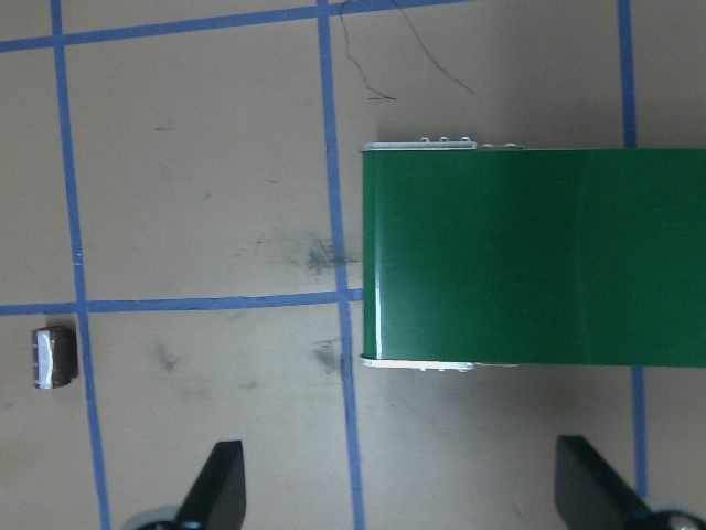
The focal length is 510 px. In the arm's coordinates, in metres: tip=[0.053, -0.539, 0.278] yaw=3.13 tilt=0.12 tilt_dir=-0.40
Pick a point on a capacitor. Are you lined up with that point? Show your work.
Capacitor: pixel (55, 359)
Where the gripper would land: (406, 329)
Offset right in the image ≈ -0.311 m
Offset up in the image ≈ -0.040 m
Image right, in the arm's axes = (cos(yaw), sin(yaw)) = (cos(3.13), sin(3.13)) = (-1.000, 0.012)
Image up, in the arm's axes = (-sin(yaw), cos(yaw)) = (-0.012, -1.000)
Move = offset right × image right + offset up × image up = -0.311 × (-1.000, 0.012) + (-0.040) × (-0.012, -1.000) = (0.311, 0.036) m
Target = tip + move = (0.053, -0.539) + (0.311, 0.036) = (0.364, -0.503) m
Length of the move = √(0.311² + 0.036²) = 0.313 m
Lined up (within 0.02 m)? 0.313 ≥ 0.02, so no
